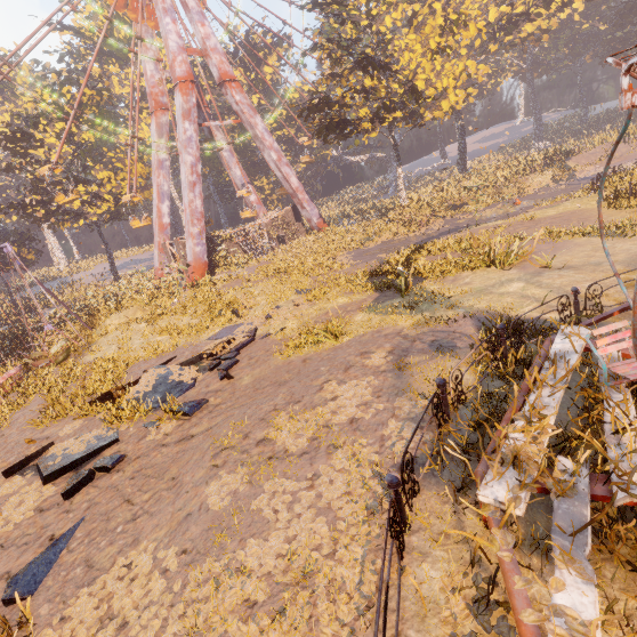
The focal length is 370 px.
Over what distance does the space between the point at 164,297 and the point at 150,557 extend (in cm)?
2119

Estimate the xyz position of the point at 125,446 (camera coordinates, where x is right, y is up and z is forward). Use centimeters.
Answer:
(-444, -294, 818)

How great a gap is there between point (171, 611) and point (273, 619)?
1248 millimetres

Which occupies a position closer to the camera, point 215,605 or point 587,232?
point 215,605

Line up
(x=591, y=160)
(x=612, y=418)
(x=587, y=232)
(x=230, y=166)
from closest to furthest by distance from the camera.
(x=612, y=418), (x=587, y=232), (x=591, y=160), (x=230, y=166)

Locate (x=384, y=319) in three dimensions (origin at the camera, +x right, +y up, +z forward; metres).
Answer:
(1.92, -0.02, 10.90)

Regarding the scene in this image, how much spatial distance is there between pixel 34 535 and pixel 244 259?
1055 inches

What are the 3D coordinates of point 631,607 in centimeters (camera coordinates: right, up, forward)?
(251, -233, 305)

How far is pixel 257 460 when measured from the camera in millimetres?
5958

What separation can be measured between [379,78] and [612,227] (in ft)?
63.3

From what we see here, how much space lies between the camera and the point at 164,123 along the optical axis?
110 feet

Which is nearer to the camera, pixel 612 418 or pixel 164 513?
pixel 612 418

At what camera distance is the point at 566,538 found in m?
2.93

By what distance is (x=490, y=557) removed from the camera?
3.66 metres

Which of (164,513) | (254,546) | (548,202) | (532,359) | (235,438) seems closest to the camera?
(254,546)

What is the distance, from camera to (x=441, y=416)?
5405 millimetres

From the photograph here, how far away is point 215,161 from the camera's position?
5946 centimetres

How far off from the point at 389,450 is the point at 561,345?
2.91 meters

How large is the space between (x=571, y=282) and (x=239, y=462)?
928 cm

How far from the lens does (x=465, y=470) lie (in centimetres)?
467

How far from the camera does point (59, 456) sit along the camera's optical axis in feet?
27.3

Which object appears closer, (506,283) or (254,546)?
(254,546)

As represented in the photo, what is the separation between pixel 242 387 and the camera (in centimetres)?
951
